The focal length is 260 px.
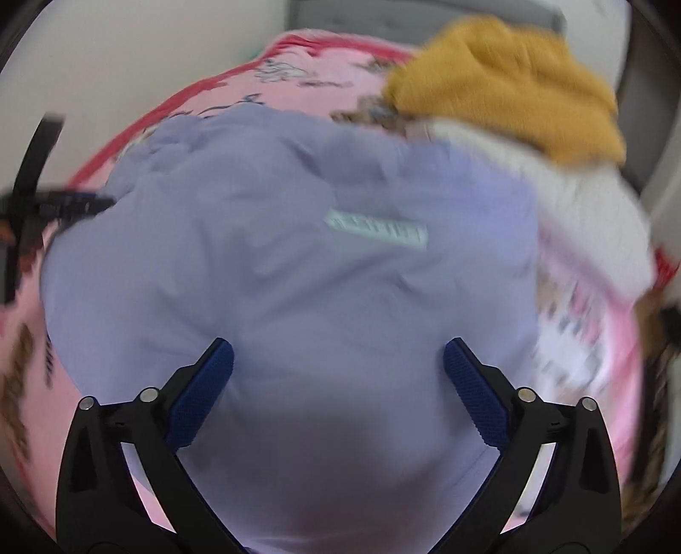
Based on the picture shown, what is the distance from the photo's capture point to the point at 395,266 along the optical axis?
0.15 meters

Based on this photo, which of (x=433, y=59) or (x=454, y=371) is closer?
(x=454, y=371)

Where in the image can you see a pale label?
(376, 228)

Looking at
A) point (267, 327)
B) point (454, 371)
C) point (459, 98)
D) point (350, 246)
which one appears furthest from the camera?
point (459, 98)

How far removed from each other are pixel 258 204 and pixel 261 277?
0.175 feet

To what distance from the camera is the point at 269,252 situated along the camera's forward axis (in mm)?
145

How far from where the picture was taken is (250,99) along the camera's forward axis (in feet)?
1.75

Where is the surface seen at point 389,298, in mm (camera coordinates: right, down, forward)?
(27, 15, 138)

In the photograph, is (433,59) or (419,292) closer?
(419,292)

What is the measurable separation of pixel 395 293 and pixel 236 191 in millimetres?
124

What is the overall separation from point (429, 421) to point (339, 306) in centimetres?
7.5

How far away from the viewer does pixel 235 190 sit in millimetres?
167

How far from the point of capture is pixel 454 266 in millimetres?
148

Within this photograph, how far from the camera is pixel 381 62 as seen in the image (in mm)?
796

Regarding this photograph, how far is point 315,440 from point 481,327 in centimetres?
10.6

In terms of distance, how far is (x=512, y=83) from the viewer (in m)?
0.23

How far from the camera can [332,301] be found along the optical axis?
0.446 feet

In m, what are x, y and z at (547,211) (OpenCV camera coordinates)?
(0.240, -0.069, 0.225)
